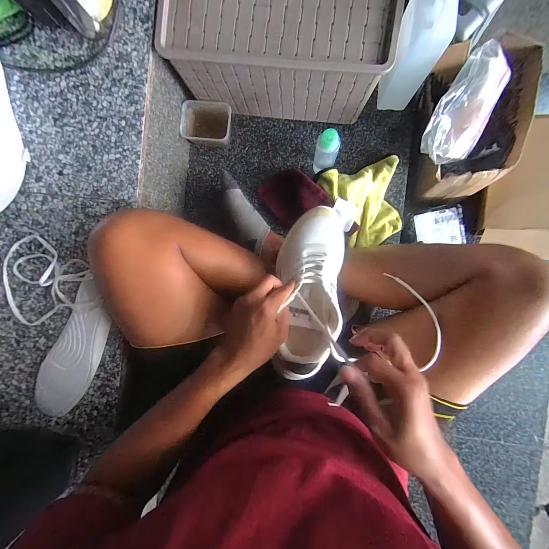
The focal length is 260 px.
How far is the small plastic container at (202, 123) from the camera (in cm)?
58.3
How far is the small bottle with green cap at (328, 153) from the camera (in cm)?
53.5
